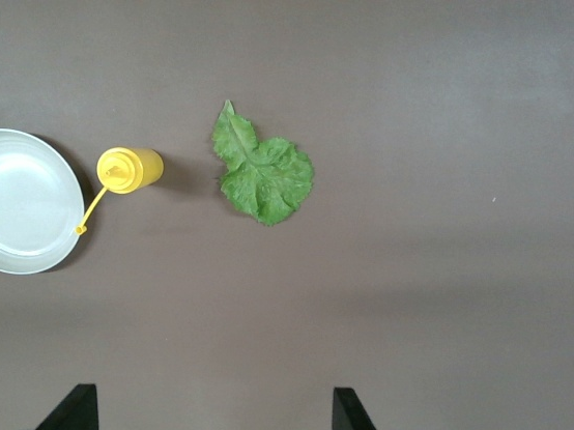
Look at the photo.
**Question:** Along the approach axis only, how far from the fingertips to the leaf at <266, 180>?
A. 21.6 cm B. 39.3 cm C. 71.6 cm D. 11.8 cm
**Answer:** B

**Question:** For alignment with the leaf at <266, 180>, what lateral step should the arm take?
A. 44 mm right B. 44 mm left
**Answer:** A

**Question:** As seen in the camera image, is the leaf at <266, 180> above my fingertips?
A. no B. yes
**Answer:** B

